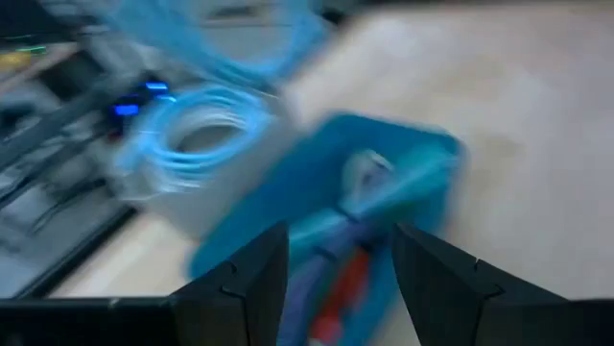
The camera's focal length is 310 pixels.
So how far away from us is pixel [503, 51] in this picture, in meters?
0.324
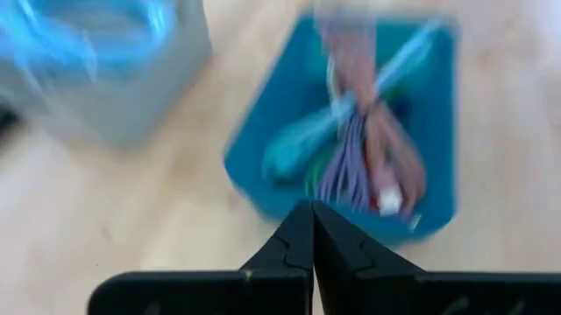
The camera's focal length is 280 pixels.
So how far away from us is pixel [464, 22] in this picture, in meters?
0.328
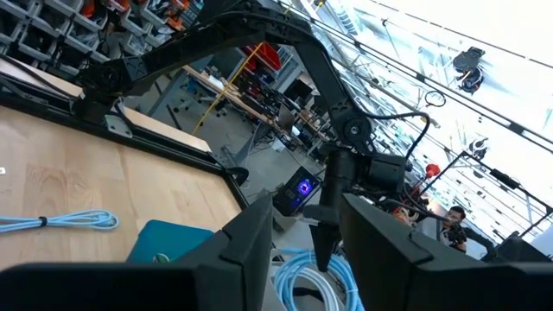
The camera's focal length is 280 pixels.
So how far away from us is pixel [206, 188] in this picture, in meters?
0.684
